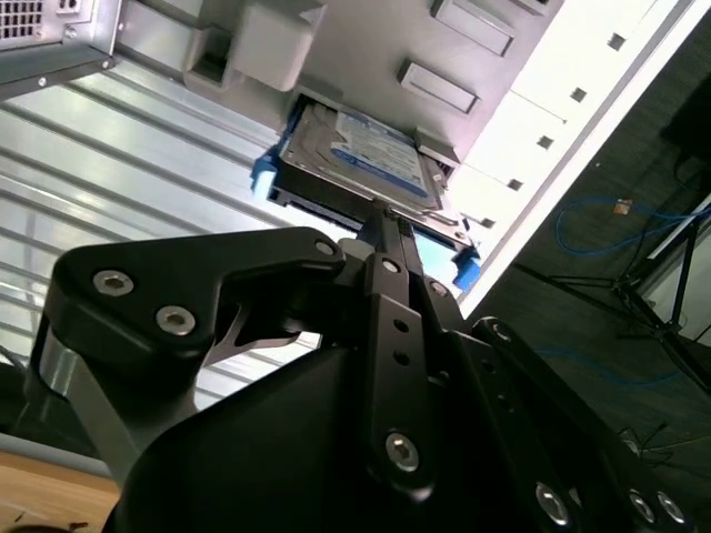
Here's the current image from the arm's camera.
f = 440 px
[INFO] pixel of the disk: (356, 154)
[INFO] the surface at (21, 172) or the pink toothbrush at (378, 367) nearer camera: not in frame
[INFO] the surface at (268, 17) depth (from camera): 175 mm
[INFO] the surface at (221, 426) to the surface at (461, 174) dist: 330 mm
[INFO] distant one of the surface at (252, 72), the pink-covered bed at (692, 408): not visible
